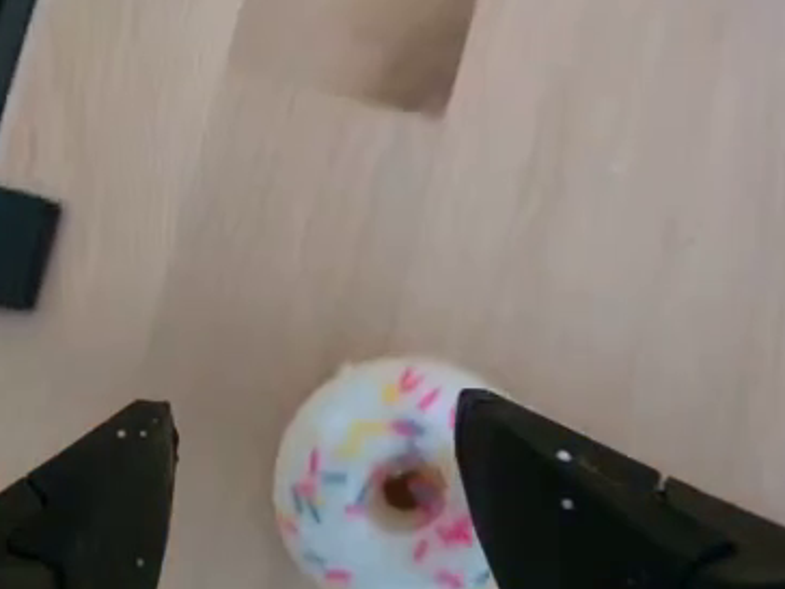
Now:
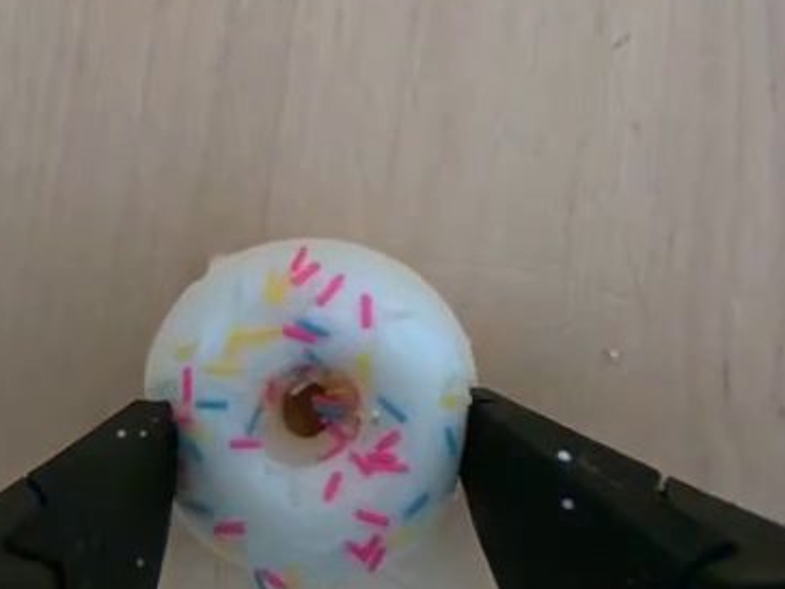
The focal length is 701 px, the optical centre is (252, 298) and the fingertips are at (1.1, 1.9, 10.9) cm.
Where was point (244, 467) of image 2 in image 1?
[353, 528]
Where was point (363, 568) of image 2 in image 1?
out of view
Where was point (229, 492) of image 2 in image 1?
[340, 547]
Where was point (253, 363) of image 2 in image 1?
[366, 448]
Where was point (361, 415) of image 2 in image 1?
[446, 497]
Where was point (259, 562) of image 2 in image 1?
out of view
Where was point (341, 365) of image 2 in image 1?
[433, 456]
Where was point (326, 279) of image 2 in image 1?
[427, 390]
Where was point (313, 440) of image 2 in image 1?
[407, 514]
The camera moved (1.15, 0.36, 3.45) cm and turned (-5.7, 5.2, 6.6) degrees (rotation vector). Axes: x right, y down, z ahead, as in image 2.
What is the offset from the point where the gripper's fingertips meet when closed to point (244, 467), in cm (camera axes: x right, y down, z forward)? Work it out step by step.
In image 1: (353, 528)
Lens distortion: small
Without the rotation = (353, 528) rotated by (5.7, -5.2, -6.6) degrees = (308, 442)
Shift in x = 308 - 244 = 64 px
Pixels from centre = 308 - 252 = 56 px
Depth = (focal length × move right - pixels from centre × move ahead) / shift = (701 × 1.15 - 56 × 3.45) / 64 = (806.15 - 193.2) / 64 = 612.95 / 64 = 9.6 cm
Right of the camera = (x - centre x) × depth / focal length = (244 - 252) × 9.6 / 701 = -0.1 cm
Down from the camera = (y - centre y) × depth / focal length = (467 - 298) × 9.6 / 701 = 2.3 cm
From the fingertips = (right, down, depth) - fingertips = (-0.1, 2.3, 9.6) - (1.1, 1.9, 10.9) = (-1.2, 0.4, -1.3) cm
If I closed now, would that point be between the fingertips? yes
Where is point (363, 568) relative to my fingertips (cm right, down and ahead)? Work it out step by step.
In image 1: out of view, so can't triangulate
Estimated depth ≈ 9.7 cm
Right of the camera = (x - centre x) × depth / focal length = (363 - 252) × 9.7 / 701 = 1.5 cm
Down from the camera = (y - centre y) × depth / focal length = (568 - 298) × 9.7 / 701 = 3.7 cm
From the fingertips = (right, down, depth) - fingertips = (1.5, 3.7, 9.7) - (1.1, 1.9, 10.9) = (0.4, 1.8, -1.2) cm
If I closed now, would that point be between the fingertips? maybe
